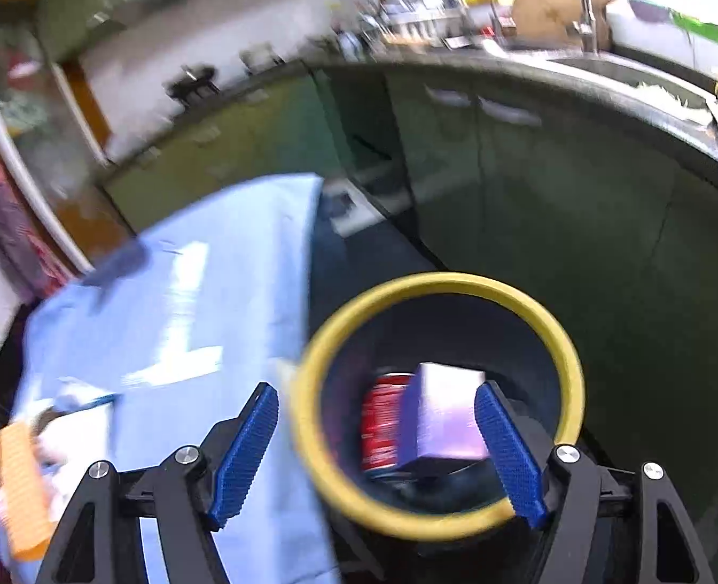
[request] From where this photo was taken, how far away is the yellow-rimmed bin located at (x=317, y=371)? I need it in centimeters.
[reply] 28.3 centimetres.
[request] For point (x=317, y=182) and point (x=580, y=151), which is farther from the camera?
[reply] Point (x=317, y=182).
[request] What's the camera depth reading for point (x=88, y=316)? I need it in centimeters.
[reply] 39.8 centimetres.
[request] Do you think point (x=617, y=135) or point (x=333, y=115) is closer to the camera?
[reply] Point (x=617, y=135).
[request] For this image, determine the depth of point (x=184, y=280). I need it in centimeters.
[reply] 36.0 centimetres.
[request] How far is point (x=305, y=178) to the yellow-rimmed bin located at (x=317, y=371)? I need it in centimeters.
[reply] 32.5 centimetres.
